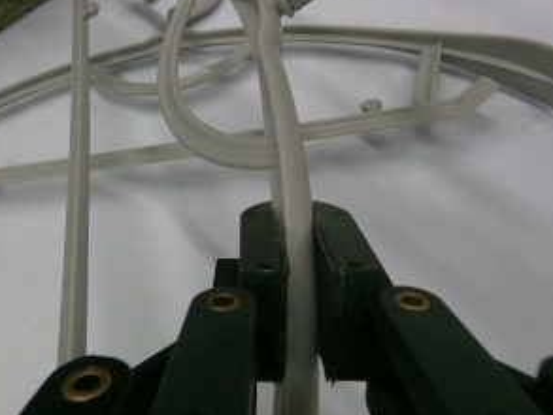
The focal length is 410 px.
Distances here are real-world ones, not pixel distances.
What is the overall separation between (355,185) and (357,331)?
0.140 meters

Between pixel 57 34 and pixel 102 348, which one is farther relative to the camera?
pixel 57 34

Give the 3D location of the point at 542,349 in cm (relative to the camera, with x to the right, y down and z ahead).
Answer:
(10.4, 5.6, 16.4)

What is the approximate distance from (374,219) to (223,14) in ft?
0.608

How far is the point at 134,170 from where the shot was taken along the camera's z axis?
0.233 m

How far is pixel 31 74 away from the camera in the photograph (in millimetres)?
287

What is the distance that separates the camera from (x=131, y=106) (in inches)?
10.11

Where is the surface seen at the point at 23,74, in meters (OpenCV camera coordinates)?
(-0.184, -0.097, 0.288)

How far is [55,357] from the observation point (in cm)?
18.8

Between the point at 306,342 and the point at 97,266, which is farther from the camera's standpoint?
the point at 97,266

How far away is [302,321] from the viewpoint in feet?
0.280

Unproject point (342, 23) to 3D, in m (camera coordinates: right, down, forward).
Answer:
(0.042, -0.117, 0.264)

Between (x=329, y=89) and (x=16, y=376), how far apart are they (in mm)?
220

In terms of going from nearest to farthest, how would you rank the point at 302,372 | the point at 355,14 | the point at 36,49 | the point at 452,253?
the point at 302,372 < the point at 452,253 < the point at 355,14 < the point at 36,49

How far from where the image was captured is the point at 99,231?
21.7 cm

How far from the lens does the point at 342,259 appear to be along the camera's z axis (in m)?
0.078

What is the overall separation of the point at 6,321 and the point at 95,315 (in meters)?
0.049

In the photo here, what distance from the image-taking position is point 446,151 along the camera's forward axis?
0.693ft

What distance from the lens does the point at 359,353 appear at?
0.076 metres

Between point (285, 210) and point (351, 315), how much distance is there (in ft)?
0.104

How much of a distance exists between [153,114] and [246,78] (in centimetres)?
6.1

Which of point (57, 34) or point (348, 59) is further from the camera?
point (57, 34)

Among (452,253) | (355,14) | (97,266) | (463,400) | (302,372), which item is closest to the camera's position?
(463,400)
